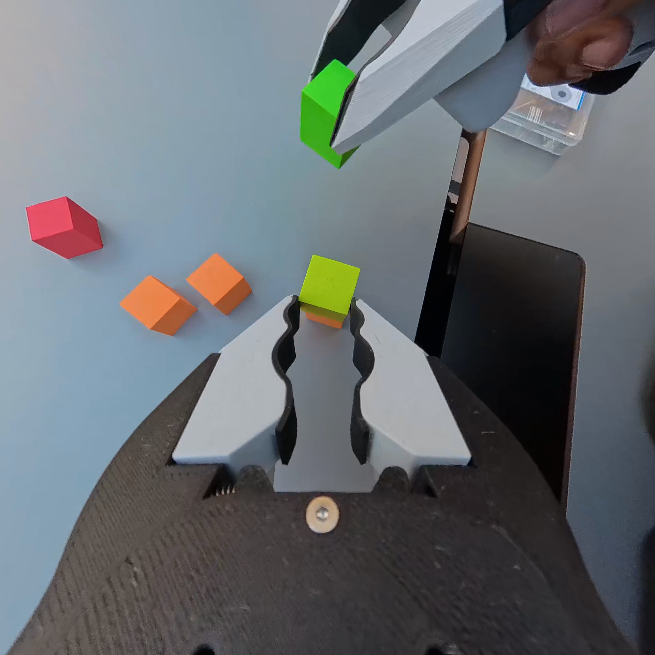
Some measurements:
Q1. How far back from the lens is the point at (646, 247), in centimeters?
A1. approx. 22.0cm

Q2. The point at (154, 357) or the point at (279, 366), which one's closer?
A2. the point at (279, 366)

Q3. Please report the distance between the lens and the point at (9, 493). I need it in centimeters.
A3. approx. 16.1cm

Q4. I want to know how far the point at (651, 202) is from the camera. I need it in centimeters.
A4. approx. 22.9cm

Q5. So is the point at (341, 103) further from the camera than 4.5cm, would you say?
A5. yes

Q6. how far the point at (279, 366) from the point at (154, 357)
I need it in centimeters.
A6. approx. 13.5cm

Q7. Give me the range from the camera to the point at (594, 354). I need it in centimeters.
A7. approx. 19.9cm

